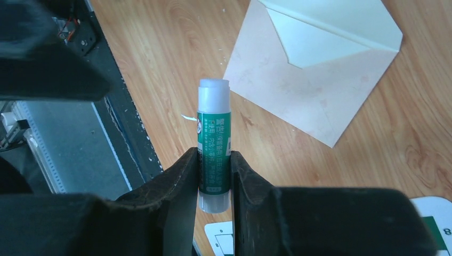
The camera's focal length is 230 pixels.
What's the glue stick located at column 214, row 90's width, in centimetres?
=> Approximately 1.8 cm.
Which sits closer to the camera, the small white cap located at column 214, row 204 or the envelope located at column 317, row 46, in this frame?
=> That's the small white cap.
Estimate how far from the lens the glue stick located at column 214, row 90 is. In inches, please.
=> Estimated at 4.7 in.
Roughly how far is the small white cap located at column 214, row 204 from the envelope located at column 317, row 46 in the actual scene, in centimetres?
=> My estimate is 20.0 cm.
